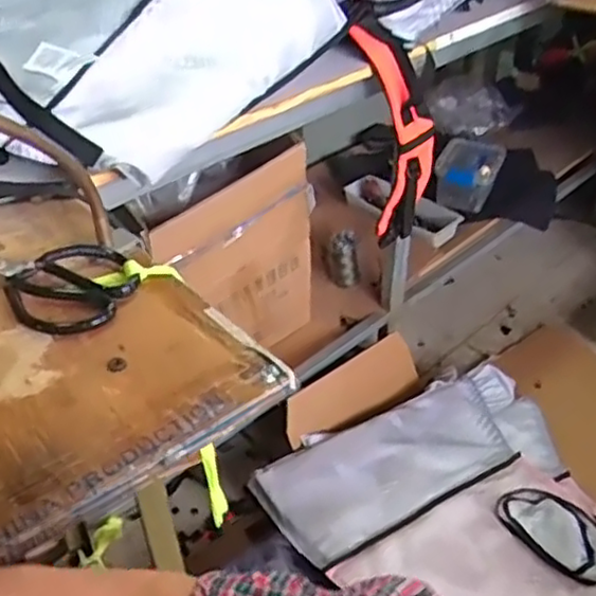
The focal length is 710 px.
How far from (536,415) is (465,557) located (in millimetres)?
450

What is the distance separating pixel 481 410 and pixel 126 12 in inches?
38.70

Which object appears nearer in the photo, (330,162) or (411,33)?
(411,33)

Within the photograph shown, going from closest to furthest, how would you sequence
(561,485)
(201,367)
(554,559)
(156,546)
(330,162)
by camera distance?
1. (201,367)
2. (156,546)
3. (554,559)
4. (561,485)
5. (330,162)

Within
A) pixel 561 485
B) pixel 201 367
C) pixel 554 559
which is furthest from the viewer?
pixel 561 485

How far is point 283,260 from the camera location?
134.1 cm

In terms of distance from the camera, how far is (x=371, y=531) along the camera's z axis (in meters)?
1.219

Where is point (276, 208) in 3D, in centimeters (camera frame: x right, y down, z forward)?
(-3.7, -15.7, 124.9)

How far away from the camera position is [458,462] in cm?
133.7

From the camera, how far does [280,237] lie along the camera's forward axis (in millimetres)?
1299

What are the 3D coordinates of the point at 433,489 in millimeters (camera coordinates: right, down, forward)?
(245, 347, 1289)

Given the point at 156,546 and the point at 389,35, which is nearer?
the point at 156,546

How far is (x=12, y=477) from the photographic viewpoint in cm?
44.4

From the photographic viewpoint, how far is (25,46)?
2.854 ft

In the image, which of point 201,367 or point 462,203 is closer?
point 201,367

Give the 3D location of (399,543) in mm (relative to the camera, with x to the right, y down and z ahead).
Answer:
(165, 399, 1154)

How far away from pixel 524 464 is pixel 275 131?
0.791m

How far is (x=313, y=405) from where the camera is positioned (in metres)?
1.416

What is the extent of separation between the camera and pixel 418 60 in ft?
3.757

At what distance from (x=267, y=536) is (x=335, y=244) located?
25.05 inches

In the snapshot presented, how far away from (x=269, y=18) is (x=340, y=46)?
0.174m

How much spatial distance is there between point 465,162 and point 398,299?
48.6 cm

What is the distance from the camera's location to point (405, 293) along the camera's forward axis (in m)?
1.560
